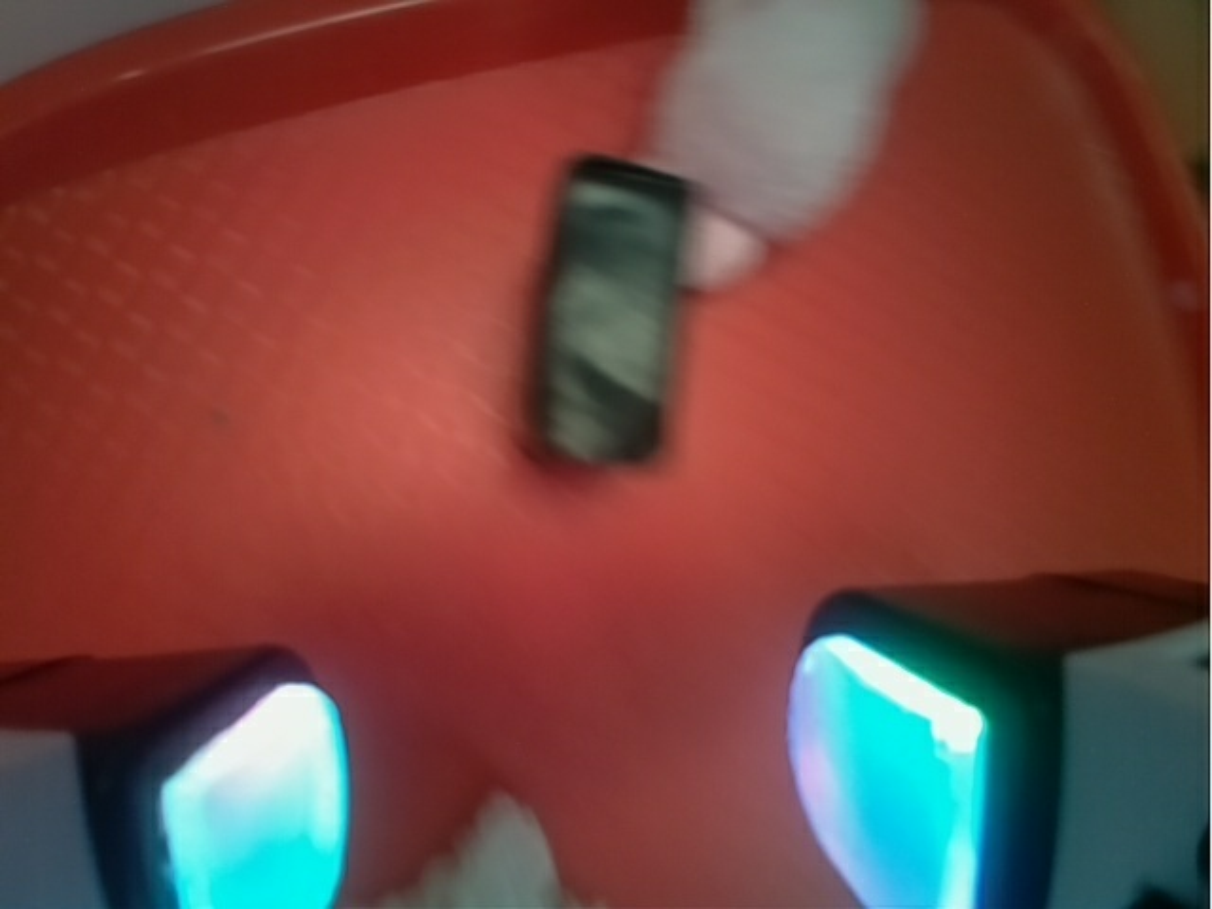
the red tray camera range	12 cm
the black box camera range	9 cm
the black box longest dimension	5 cm
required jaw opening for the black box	2 cm
